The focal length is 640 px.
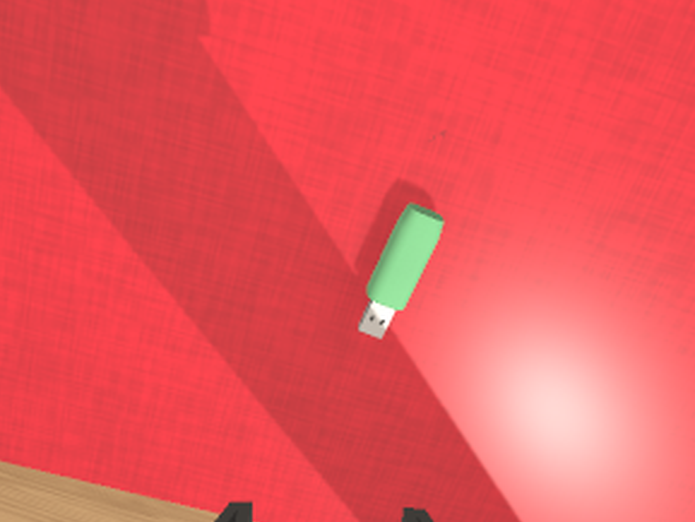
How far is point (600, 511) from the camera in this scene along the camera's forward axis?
0.245m

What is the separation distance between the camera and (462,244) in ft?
0.679

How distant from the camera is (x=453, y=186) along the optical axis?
20.0 centimetres

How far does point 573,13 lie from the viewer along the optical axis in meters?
0.185

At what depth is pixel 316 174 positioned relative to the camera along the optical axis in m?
0.198

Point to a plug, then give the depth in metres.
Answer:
(400, 265), 0.196 metres

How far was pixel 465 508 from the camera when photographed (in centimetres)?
24.3

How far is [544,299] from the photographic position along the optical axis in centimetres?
21.4

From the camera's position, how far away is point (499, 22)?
18.5 cm
